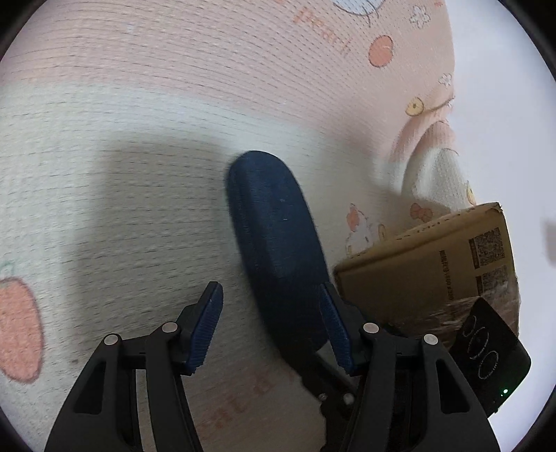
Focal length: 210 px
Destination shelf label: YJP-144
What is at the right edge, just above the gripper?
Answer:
A brown cardboard box
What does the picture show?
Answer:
A black gripper reaches over a dark oblong object on a pale pink patterned fabric, with a brown box to the right.
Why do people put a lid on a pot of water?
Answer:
A lid traps heat so the water boils faster.
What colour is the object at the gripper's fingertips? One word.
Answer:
Blue
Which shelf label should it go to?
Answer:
YJP-144
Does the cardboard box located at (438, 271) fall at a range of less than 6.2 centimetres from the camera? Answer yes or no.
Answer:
no
